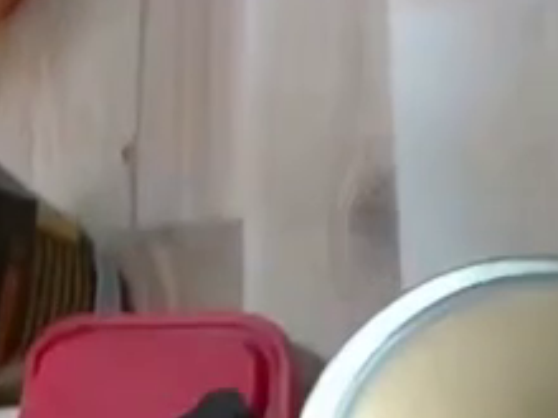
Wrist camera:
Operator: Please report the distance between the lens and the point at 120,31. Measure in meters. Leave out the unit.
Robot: 0.273
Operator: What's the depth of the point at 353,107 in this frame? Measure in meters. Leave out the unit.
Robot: 0.240
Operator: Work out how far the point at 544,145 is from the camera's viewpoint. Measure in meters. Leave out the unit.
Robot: 0.218
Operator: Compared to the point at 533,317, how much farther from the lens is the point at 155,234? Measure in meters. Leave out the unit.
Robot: 0.141
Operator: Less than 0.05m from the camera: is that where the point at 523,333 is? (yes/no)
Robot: No
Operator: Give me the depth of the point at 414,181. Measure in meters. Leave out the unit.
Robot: 0.226
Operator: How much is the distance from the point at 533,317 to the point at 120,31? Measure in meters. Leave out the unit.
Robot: 0.199
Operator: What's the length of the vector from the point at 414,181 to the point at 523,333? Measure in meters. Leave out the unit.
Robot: 0.125
